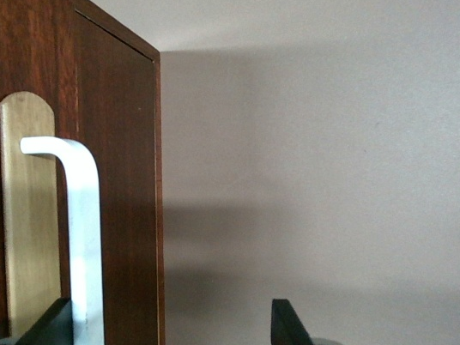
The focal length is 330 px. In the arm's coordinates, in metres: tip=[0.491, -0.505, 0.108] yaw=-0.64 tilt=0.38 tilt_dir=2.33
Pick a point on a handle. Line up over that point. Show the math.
Handle: at (75, 156)
Where the gripper would land: (235, 261)
Error right in the picture: about -0.021 m
Error up in the picture: about 0.078 m
Picture right, in the arm's axes = (cos(yaw), sin(yaw)) = (cos(-0.64), sin(-0.64)) = (0.802, -0.597)
Picture up, in the arm's axes = (-sin(yaw), cos(yaw)) = (0.597, 0.802)
Move = error right * picture right + error up * picture up = -0.021 * (0.802, -0.597) + 0.078 * (0.597, 0.802) = (0.030, 0.075) m
Target = tip + move = (0.491, -0.505) + (0.030, 0.075) = (0.521, -0.430) m
Length of the move = sqrt(0.030^2 + 0.075^2) = 0.081 m
Lined up before moving (within 0.02 m)? 0.081 >= 0.02, so no
